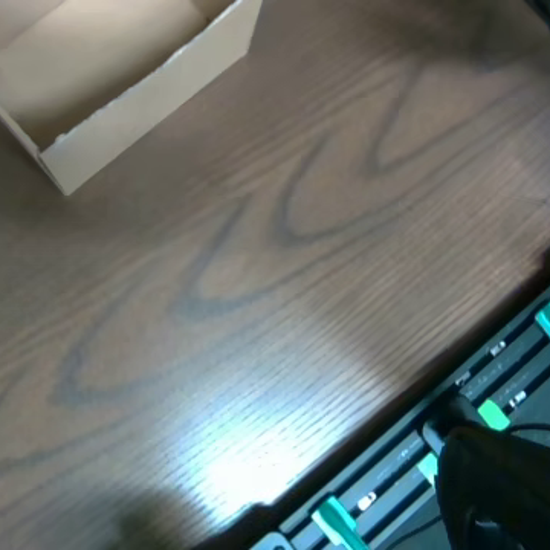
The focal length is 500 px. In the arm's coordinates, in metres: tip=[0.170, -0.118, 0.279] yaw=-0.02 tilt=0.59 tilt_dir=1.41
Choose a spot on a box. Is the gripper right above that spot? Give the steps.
Box: pixel (83, 67)
Spot straight below the gripper: (169, 369)
Offset right in the picture ~ -0.075 m
Offset up in the picture ~ 0.241 m
Picture right, in the arm's axes = (cos(yaw), sin(yaw)) = (cos(-0.02), sin(-0.02)) = (1.000, -0.020)
Picture up, in the arm's axes = (-sin(yaw), cos(yaw)) = (0.020, 1.000)
Move = offset right * picture right + offset up * picture up = -0.075 * (1.000, -0.020) + 0.241 * (0.020, 1.000) = (-0.070, 0.242) m
Target = tip + move = (0.170, -0.118) + (-0.070, 0.242) = (0.100, 0.124) m
Distance to move = sqrt((-0.070)**2 + 0.242**2) = 0.252 m
Lined up (within 0.02 m)? 0.252 >= 0.02, so no
